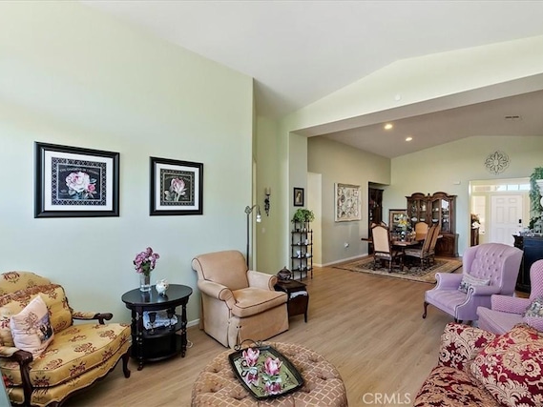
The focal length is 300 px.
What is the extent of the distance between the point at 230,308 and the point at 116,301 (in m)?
1.15

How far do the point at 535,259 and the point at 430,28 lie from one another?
4.20m

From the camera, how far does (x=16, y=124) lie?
102 inches

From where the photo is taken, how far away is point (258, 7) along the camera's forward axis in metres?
2.99

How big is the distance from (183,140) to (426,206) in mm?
7902

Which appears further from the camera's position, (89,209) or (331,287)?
(331,287)

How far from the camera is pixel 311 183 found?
743 cm

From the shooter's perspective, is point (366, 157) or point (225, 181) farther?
point (366, 157)

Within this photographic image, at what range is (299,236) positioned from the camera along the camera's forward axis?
6.18 metres

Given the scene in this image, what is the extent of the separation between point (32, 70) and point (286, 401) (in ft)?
10.6

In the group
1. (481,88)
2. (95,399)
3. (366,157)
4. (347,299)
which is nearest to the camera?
(95,399)

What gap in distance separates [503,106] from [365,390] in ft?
18.9

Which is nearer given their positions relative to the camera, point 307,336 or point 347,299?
point 307,336

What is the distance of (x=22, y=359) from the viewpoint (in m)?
1.92

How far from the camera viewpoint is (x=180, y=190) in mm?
3646

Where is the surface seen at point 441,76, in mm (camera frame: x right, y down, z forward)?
(2178, -1625, 3810)

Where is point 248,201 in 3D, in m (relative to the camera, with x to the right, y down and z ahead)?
(-0.32, -0.03, 4.39)

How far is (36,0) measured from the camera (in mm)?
2692

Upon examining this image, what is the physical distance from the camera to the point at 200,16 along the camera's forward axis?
3119 mm

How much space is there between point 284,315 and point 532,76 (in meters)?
3.83

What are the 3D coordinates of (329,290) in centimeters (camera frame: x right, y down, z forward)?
(103, 153, 532)

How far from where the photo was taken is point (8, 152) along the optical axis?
256 cm

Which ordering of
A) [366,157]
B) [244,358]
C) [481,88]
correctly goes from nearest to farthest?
1. [244,358]
2. [481,88]
3. [366,157]
